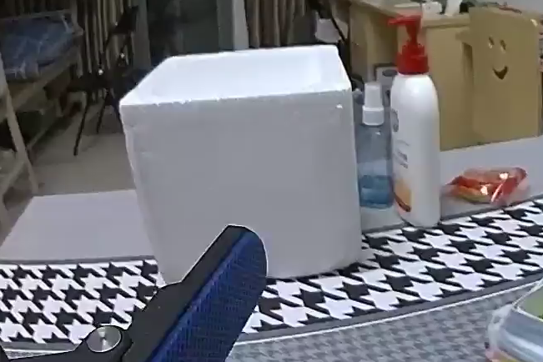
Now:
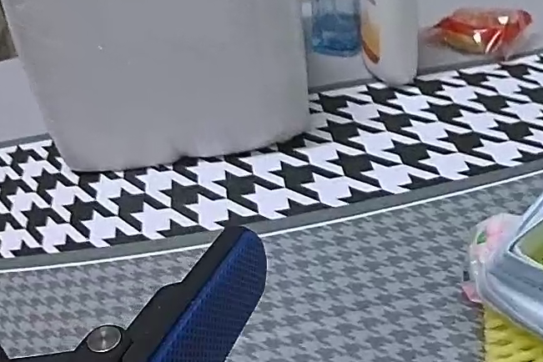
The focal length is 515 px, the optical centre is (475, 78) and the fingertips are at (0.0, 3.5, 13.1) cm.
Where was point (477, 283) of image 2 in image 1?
[494, 345]
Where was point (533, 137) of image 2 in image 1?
[530, 259]
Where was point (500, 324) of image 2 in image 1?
out of view
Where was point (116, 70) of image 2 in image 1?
[218, 209]
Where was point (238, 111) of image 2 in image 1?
[311, 244]
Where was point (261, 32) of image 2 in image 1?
[332, 187]
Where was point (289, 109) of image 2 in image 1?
[348, 245]
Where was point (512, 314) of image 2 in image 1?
[518, 355]
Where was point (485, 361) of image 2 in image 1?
out of view
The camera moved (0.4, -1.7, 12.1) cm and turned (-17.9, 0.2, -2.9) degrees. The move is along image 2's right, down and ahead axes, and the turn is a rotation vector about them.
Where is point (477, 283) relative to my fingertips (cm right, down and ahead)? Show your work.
In image 1: (494, 345)
Lens distortion: too large to triangulate
Estimated depth: about 22.1 cm
Right of the camera: about 0.1 cm
Down from the camera: about 9.3 cm
Offset = (right, down, depth) - fingertips = (0.1, 9.3, 22.1) - (0.0, 3.5, 13.1) = (0.1, 5.8, 9.0) cm
Would closing now pinch that exact spot? no
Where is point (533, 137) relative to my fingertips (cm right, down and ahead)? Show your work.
In image 1: (530, 259)
Lens distortion: too large to triangulate
Estimated depth: about 33.5 cm
Right of the camera = (x - centre x) * depth / focal length = (533 - 475) * 33.5 / 515 = 3.8 cm
Down from the camera = (y - centre y) * depth / focal length = (137 - 78) * 33.5 / 515 = 3.8 cm
Offset = (right, down, depth) - fingertips = (3.8, 3.8, 33.5) - (0.0, 3.5, 13.1) = (3.8, 0.3, 20.4) cm
Would closing now pinch that exact spot? no
